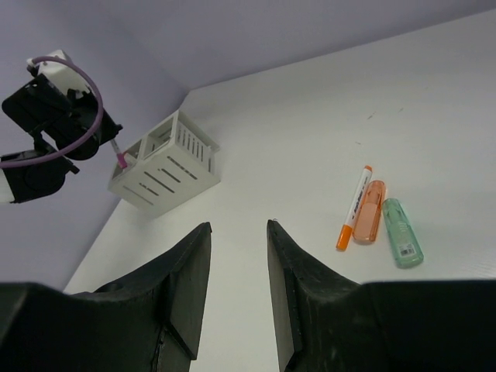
### How far ahead, along the approach direction, is the orange marker near (370, 222) from the gripper fingers?
Options: 8.2 centimeters | 5.6 centimeters | 3.8 centimeters | 11.9 centimeters
11.9 centimeters

### Please find the distance between the mint-green marker near (403, 242) and the gripper's fingertips.
Options: 52.5 centimeters | 111.0 centimeters | 11.7 centimeters | 24.8 centimeters
24.8 centimeters

### Does the orange marker near (370, 222) sit on the left-hand side of the gripper in this picture?
Options: Yes | No
No

